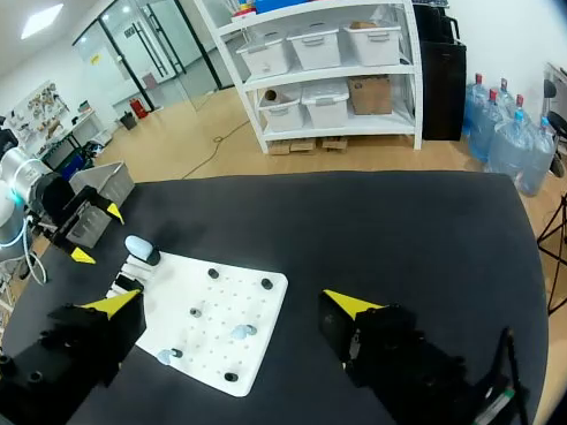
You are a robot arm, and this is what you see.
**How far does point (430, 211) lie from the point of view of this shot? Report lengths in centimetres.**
about 30.4 cm

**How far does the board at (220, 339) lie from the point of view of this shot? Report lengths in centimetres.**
about 25.6 cm

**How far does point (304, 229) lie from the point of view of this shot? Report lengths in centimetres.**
about 34.2 cm

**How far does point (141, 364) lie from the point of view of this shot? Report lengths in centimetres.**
about 24.5 cm

